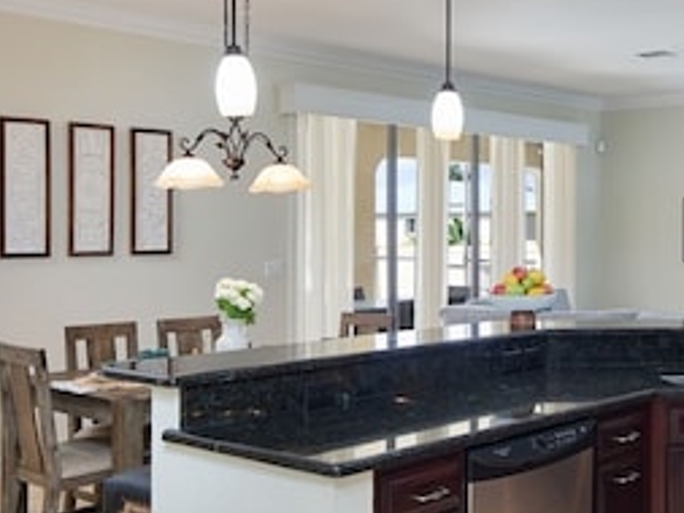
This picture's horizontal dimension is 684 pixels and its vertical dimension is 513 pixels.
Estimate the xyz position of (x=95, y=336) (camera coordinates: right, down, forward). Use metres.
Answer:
(-1.22, 0.40, 5.36)

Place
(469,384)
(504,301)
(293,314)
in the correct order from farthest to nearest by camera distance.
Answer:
(293,314)
(504,301)
(469,384)

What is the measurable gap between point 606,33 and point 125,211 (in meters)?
3.37

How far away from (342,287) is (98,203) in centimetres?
205

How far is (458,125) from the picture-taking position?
395cm

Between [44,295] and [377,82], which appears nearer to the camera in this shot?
[44,295]

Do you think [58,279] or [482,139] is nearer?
[58,279]

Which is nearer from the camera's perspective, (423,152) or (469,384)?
(469,384)

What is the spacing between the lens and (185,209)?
266 inches

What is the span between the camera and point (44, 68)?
6156mm

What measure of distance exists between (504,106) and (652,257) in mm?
2198

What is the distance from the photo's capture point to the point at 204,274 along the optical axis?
687cm

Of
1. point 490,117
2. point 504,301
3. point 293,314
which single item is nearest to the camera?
point 504,301

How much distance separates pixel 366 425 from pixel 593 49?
519 centimetres

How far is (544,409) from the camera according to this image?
10.1 ft

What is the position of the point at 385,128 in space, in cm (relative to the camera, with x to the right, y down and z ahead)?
(35, -103, 813)

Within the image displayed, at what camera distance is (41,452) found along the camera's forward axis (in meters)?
4.45

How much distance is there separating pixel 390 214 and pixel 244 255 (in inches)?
63.2

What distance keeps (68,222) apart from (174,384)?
12.2 feet

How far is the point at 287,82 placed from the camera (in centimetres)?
728

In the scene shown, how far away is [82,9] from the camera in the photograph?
245 inches

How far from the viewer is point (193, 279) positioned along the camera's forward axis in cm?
682

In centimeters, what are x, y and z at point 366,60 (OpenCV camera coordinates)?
(19, -149, 773)
